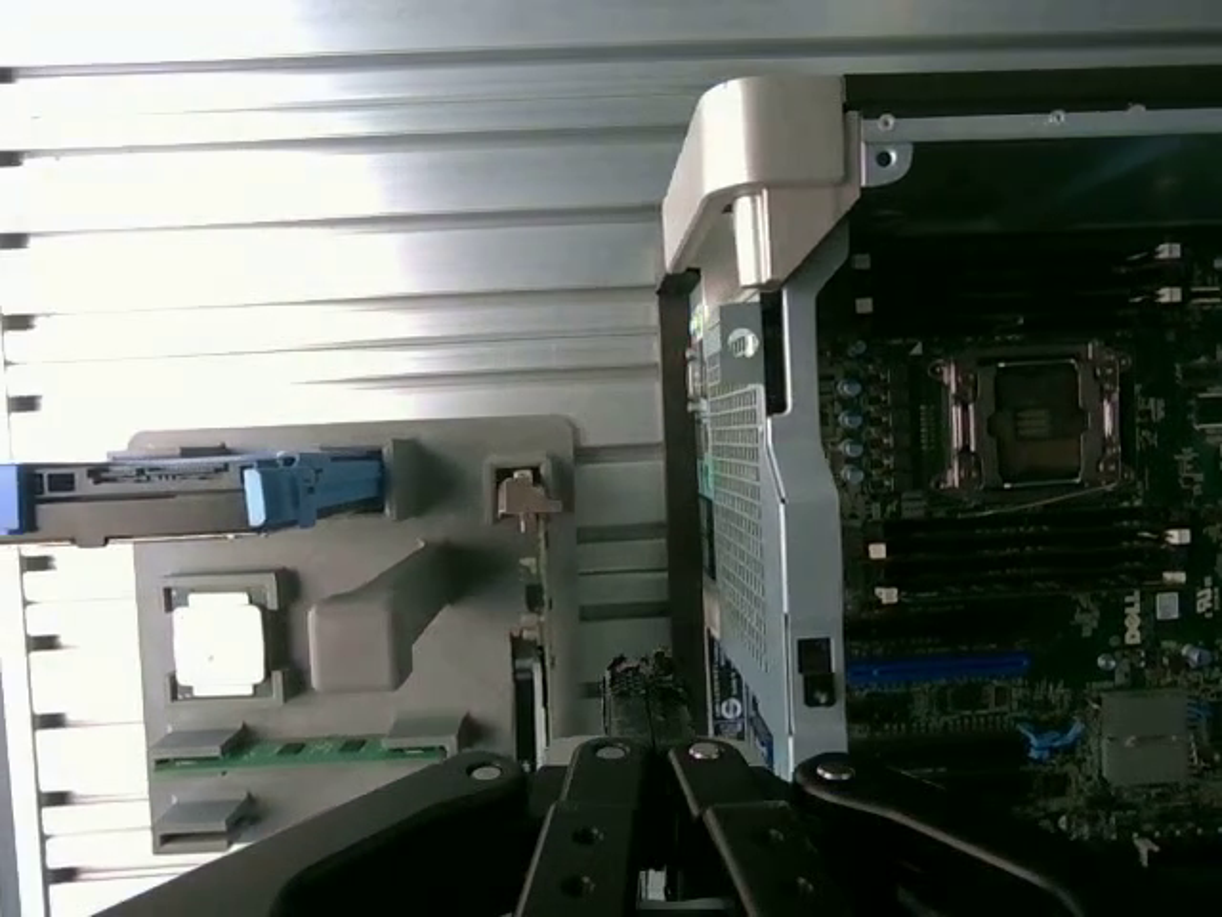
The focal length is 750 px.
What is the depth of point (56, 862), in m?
0.379
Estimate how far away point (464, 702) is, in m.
0.377
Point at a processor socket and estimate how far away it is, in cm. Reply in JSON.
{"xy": [1033, 411], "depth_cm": 36.1}
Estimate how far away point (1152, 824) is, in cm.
37.4
